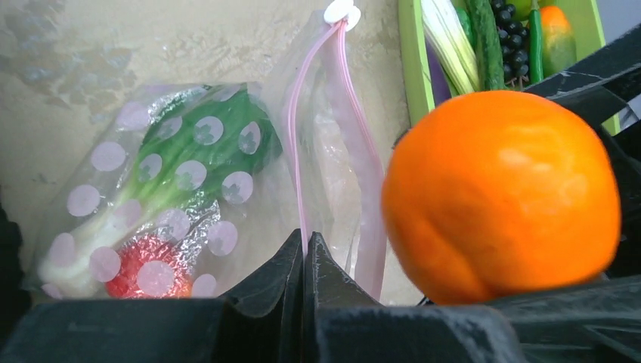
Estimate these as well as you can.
A string stretched from the point at [363, 299] to the point at [221, 176] would measure 25.9 cm.
In the comparison between the point at [614, 33] and the point at [442, 32], the closer to the camera is the point at [442, 32].
The distance between the lens and the point at [267, 66] is 38.9 cm.
The distance from the point at [500, 20] to the point at [267, 66] is 32.4 cm.
